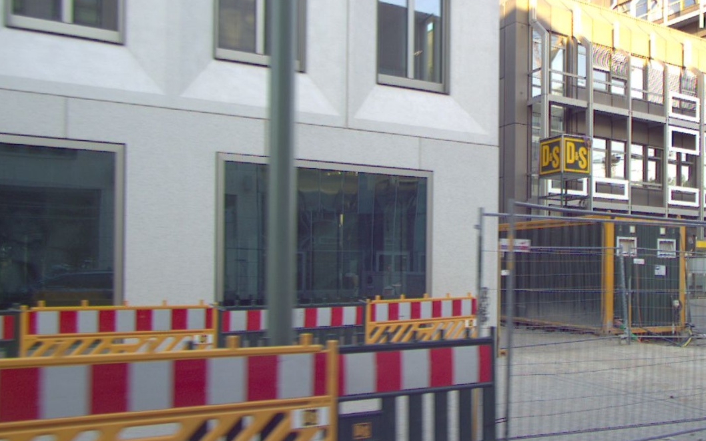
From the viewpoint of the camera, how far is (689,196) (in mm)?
31380

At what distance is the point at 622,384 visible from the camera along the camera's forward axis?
8251mm

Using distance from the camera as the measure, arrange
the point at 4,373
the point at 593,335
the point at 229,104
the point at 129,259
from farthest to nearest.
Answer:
the point at 593,335
the point at 229,104
the point at 129,259
the point at 4,373

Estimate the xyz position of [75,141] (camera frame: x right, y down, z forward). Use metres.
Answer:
(-3.49, -0.95, 8.90)

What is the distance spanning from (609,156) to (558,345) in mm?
21980

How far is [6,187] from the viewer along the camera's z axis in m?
8.56

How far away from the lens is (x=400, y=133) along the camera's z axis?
1066 centimetres

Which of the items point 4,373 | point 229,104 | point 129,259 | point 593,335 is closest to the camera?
point 4,373

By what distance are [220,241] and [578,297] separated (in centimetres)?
929

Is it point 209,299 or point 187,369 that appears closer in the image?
point 187,369

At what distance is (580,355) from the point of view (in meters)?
10.7

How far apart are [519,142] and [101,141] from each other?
20303 millimetres

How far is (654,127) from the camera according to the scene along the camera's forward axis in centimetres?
3031

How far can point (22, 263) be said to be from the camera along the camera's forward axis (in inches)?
339

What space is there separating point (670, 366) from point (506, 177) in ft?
56.7

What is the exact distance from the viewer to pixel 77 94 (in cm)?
892

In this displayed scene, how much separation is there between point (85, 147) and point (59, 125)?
396mm

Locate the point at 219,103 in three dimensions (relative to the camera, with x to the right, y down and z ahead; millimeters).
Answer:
(-1832, -1567, 9619)

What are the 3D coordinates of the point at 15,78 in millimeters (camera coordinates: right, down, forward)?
(-4098, -1657, 8692)

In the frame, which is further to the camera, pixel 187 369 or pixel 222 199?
pixel 222 199

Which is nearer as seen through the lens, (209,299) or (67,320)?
(67,320)

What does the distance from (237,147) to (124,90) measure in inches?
62.9

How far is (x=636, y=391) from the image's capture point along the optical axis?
779cm
